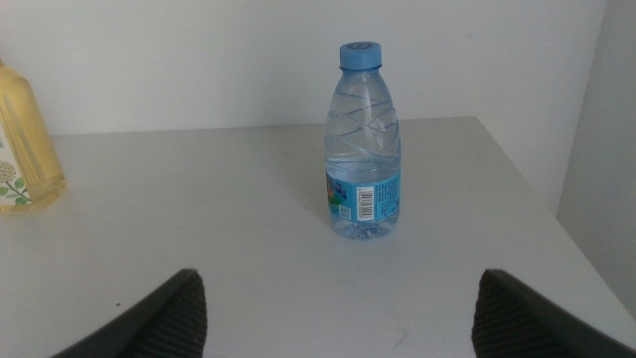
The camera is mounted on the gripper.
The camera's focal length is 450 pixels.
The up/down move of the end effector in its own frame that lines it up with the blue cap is 43 mm up.
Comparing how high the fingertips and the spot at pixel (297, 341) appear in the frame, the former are higher.
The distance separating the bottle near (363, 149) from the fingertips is 247 mm.
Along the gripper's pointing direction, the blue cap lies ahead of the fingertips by 234 mm.
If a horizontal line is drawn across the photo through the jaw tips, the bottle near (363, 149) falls above it.
